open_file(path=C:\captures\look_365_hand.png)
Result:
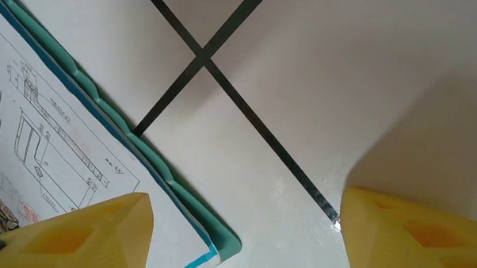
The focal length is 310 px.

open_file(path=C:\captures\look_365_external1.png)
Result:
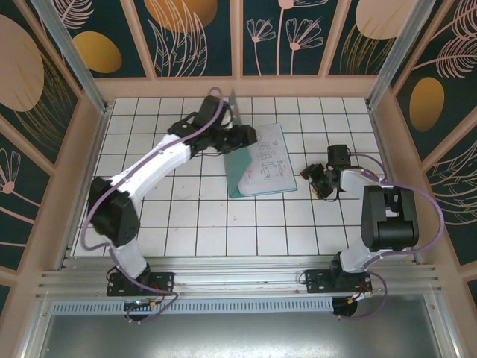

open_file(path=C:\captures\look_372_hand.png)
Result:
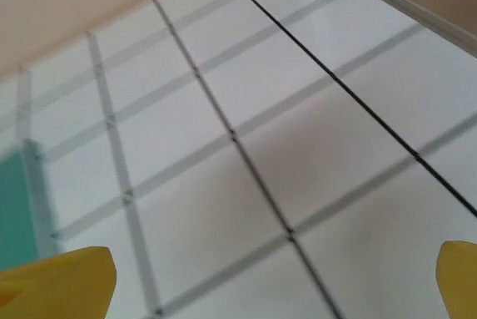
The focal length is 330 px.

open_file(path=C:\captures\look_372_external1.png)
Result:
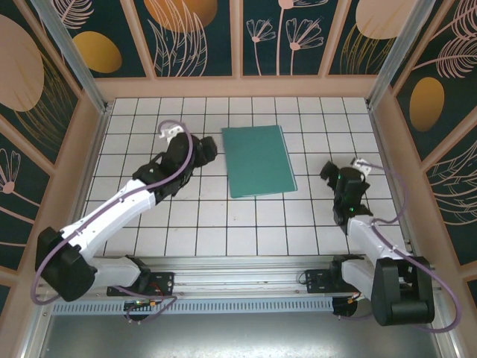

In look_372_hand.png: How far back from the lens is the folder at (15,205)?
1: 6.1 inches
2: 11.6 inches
2
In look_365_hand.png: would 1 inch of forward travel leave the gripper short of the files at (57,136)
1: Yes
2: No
1
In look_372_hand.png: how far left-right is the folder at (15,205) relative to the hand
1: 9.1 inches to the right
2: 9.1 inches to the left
2
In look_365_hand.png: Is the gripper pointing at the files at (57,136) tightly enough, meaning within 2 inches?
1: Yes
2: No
2
